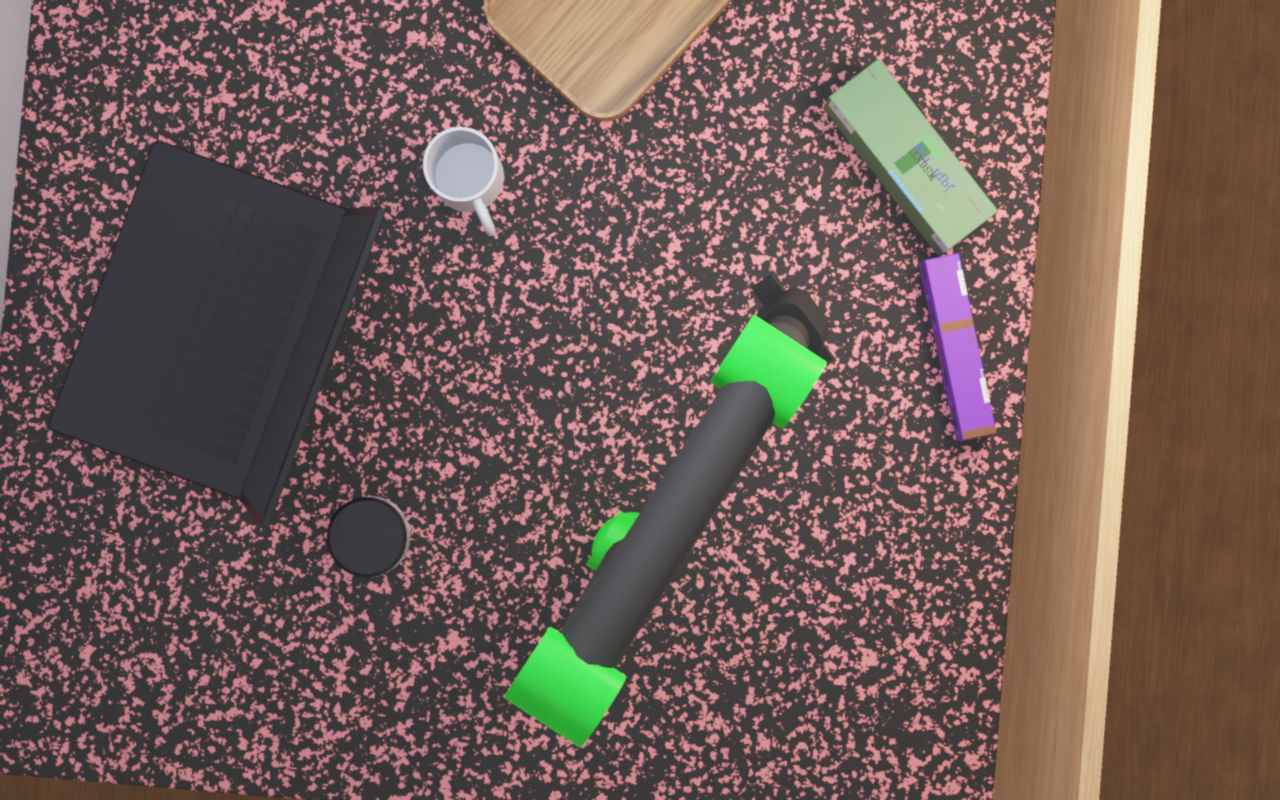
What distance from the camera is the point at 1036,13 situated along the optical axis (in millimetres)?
2157

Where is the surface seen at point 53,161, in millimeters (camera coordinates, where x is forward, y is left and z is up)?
(2155, 629, 256)

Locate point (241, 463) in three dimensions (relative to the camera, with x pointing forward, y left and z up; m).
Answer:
(2.134, 0.423, -0.067)

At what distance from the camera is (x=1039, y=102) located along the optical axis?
2155 millimetres

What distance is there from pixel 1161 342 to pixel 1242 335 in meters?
0.12

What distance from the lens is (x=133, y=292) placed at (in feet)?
7.02

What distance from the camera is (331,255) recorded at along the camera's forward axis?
83.39 inches

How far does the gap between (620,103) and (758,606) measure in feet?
1.83

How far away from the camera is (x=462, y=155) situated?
84.65 inches

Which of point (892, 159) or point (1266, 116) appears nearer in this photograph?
point (892, 159)

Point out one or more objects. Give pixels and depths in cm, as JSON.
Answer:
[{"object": "can", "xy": [368, 536], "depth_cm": 210.8}, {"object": "box", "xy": [909, 157], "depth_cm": 208.2}]

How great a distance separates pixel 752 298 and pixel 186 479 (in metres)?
0.63

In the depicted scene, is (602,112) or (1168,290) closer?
(602,112)

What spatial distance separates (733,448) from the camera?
1.59 m

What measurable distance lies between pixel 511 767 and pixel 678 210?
2.036 feet

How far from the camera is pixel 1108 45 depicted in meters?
2.13

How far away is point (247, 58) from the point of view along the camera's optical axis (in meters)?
2.16
